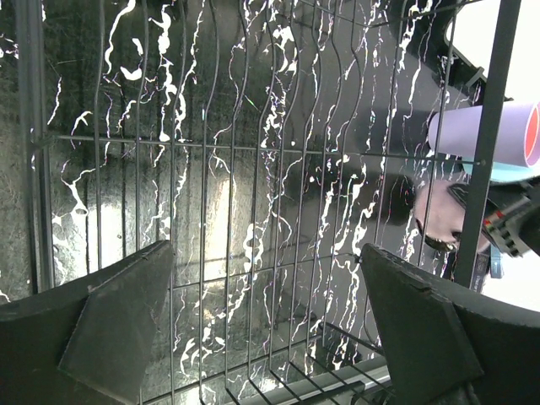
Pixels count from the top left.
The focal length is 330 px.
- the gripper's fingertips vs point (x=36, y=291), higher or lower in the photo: higher
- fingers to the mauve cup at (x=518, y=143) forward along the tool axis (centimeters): 23
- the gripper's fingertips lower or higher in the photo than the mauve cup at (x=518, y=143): lower
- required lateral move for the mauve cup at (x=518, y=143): right
